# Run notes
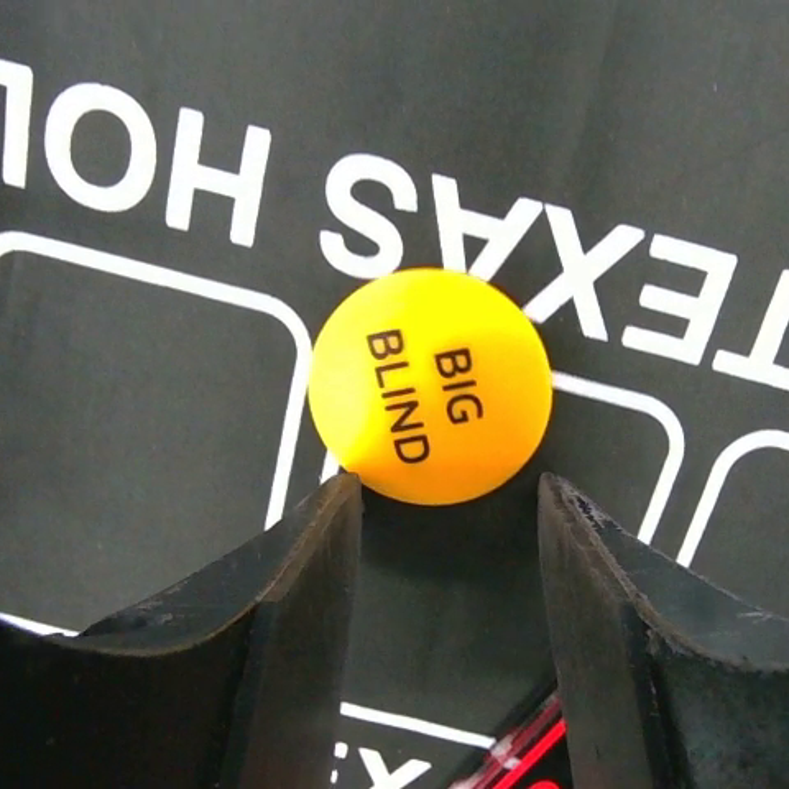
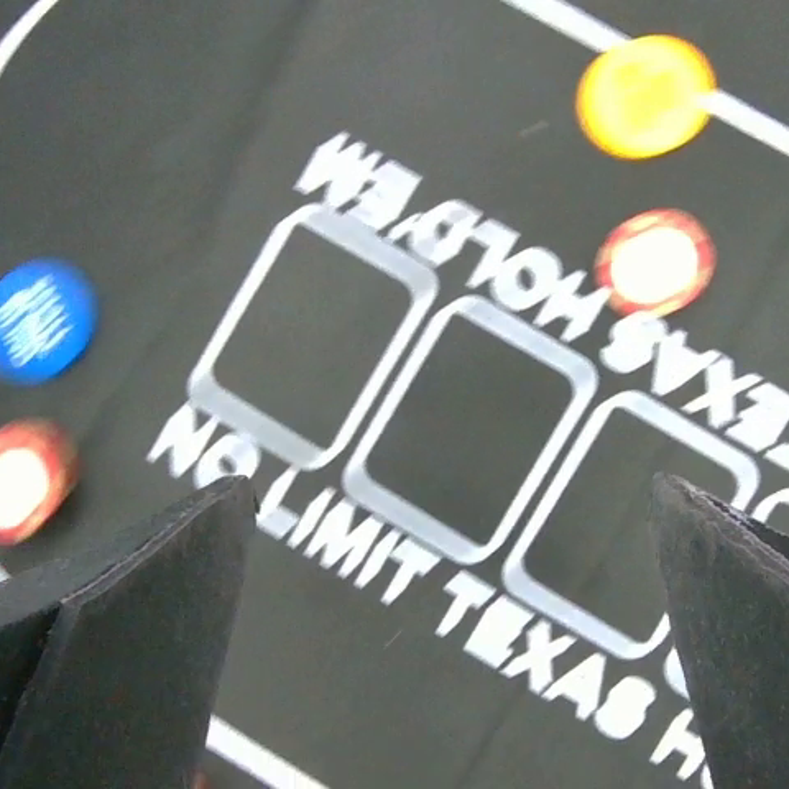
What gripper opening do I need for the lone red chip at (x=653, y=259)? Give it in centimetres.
Roughly 4.9 centimetres.
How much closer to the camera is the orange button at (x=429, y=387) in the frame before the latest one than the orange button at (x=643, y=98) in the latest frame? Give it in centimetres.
16.2 centimetres.
